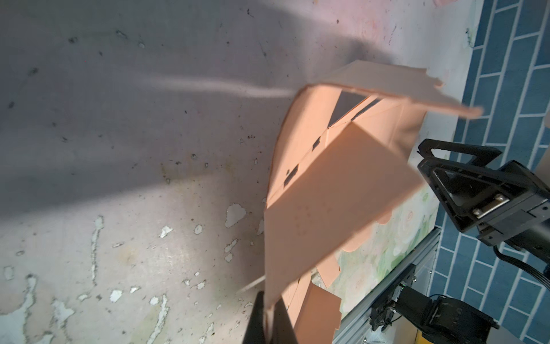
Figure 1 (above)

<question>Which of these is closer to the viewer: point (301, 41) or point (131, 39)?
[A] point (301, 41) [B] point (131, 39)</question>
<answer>B</answer>
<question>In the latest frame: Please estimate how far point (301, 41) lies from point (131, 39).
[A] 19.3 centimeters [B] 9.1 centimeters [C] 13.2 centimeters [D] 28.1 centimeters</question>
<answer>C</answer>
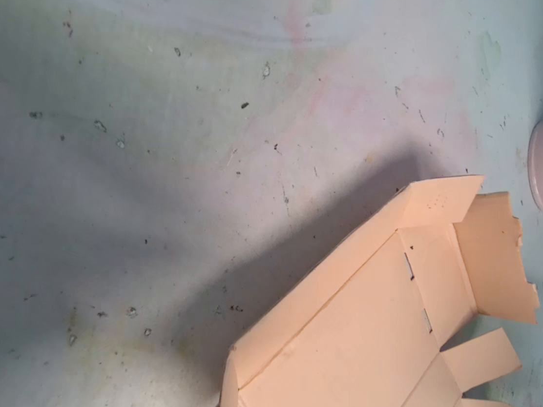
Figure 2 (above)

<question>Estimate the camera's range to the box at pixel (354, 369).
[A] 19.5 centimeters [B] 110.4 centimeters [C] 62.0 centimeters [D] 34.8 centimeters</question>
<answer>A</answer>
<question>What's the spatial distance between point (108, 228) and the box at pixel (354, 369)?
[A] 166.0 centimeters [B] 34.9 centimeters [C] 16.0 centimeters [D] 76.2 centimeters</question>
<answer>C</answer>
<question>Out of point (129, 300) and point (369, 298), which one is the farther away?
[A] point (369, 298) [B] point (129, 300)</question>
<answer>A</answer>
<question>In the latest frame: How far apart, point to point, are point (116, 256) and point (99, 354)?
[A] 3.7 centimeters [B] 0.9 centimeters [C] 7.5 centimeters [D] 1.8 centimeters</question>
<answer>A</answer>
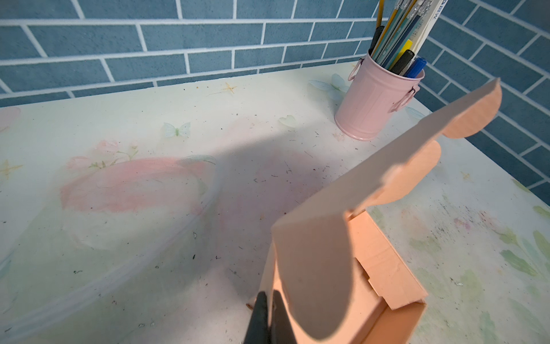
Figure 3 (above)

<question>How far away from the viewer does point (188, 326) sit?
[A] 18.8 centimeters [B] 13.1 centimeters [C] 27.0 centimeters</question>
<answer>A</answer>
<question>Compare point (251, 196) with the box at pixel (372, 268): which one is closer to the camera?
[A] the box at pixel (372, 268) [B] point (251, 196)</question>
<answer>A</answer>
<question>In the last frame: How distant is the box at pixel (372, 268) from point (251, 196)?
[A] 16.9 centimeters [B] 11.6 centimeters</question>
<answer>A</answer>
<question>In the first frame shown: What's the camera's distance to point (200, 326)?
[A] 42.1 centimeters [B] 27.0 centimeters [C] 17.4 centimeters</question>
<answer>C</answer>
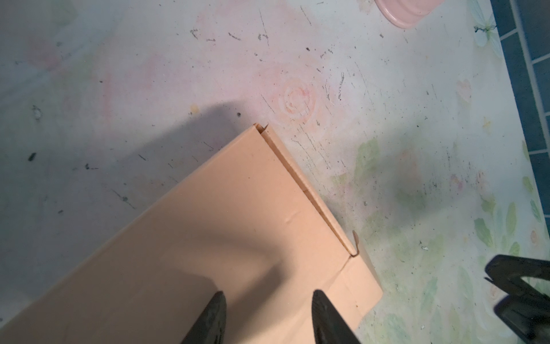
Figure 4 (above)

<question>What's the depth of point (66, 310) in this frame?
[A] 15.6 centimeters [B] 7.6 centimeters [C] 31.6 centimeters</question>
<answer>B</answer>
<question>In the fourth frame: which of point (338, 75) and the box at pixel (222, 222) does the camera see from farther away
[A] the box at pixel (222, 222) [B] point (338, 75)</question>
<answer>B</answer>
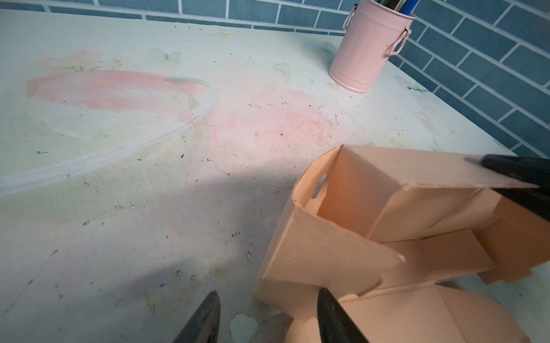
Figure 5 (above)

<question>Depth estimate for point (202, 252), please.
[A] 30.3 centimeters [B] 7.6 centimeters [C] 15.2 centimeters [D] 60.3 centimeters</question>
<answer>C</answer>
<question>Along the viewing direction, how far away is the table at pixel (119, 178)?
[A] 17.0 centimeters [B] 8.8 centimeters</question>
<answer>A</answer>
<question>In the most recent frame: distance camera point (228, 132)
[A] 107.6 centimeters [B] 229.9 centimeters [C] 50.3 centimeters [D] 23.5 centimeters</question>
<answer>D</answer>
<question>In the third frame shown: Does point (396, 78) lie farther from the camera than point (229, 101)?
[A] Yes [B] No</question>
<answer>B</answer>
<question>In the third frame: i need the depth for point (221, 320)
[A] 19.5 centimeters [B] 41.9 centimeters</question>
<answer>A</answer>
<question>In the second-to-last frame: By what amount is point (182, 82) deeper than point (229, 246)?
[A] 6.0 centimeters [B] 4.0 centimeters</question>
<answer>B</answer>
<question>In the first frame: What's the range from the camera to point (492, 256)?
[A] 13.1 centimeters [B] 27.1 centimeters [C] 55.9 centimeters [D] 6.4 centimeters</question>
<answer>C</answer>
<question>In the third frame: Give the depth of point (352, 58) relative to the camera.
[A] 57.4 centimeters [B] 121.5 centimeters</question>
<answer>A</answer>
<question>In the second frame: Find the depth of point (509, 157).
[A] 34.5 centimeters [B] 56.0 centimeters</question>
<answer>A</answer>
